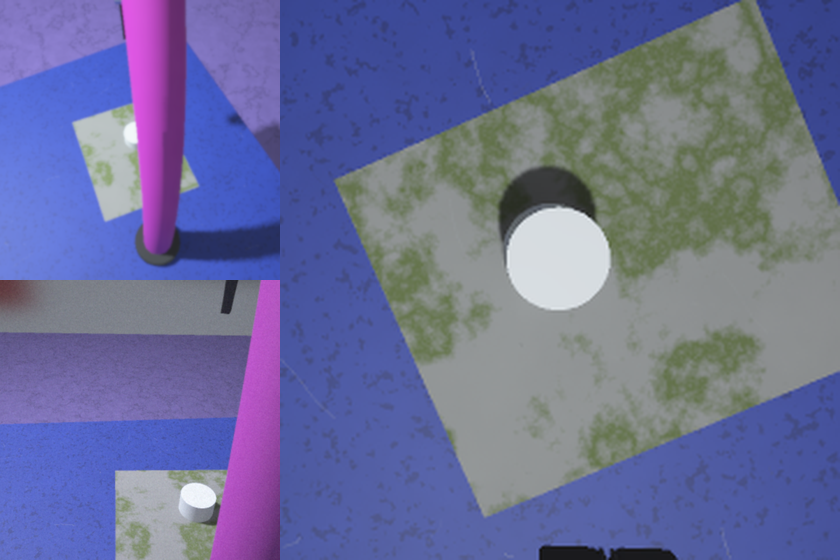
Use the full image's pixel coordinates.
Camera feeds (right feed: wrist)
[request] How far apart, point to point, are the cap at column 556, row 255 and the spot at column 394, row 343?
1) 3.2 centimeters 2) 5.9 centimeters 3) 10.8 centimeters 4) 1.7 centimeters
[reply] 3
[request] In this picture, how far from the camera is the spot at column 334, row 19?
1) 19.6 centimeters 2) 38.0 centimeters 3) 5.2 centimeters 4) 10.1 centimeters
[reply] 2
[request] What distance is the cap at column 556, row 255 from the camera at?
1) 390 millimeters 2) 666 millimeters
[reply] 1
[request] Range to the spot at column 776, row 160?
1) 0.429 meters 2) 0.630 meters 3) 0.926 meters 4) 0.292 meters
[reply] 1
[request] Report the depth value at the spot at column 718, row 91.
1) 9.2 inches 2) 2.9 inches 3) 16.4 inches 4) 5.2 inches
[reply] 3
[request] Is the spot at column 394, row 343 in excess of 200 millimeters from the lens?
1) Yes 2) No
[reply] 1
